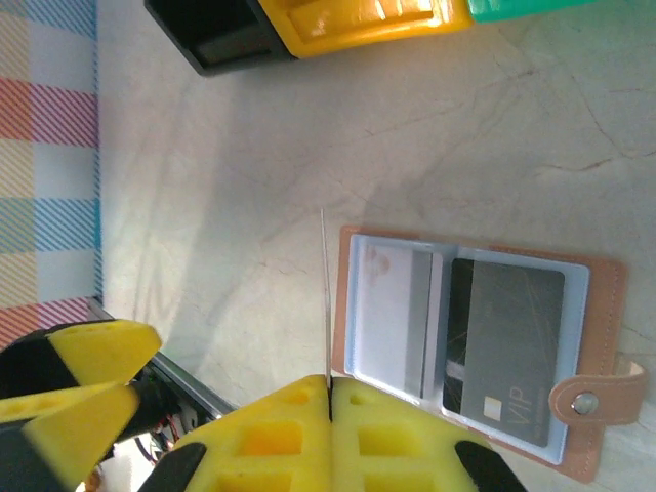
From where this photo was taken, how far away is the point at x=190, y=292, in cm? 44.6
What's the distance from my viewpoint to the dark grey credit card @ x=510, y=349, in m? 0.196
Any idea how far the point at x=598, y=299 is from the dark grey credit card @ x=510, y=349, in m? 0.045
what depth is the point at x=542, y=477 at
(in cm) 19.9
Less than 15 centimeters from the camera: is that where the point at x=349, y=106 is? No.
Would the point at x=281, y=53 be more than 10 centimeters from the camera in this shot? Yes.
